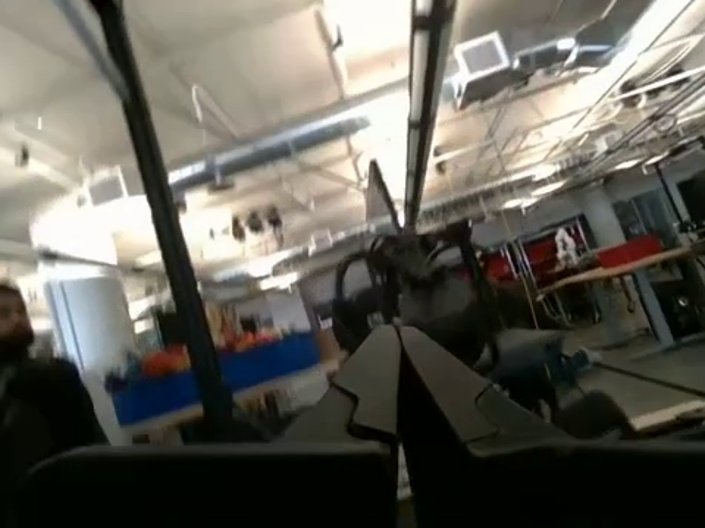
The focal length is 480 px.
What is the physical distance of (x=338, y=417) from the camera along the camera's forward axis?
6.4 cm

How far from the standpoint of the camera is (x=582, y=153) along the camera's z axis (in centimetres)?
502.8

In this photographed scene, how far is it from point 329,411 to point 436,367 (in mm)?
24

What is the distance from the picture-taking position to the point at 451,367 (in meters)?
0.082

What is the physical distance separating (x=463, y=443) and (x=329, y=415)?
1.8 cm

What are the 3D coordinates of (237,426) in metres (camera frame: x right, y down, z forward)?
(-0.182, 0.255, 0.746)

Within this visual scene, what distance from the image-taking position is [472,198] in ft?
16.403

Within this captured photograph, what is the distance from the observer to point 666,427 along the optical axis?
83.0cm

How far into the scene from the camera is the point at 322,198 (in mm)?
4874

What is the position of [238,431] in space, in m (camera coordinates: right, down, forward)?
(-0.180, 0.265, 0.747)

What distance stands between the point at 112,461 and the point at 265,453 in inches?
0.44

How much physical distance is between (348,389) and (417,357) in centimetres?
1.9

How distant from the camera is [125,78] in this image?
0.715 metres

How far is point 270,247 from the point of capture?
4732 mm

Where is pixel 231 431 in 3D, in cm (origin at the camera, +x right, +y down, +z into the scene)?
(-18.9, 26.2, 73.7)

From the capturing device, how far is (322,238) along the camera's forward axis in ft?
15.808

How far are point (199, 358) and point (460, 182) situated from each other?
457.7cm
